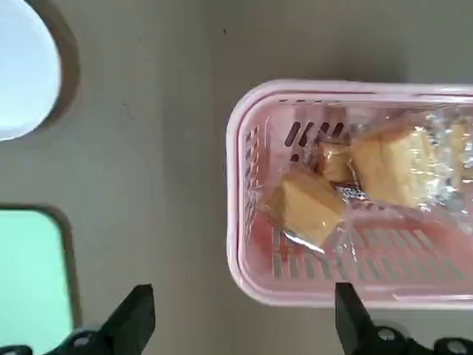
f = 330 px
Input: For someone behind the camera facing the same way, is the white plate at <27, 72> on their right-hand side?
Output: no
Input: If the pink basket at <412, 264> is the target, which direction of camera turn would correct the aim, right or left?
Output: right
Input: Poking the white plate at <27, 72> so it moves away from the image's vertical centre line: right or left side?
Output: right
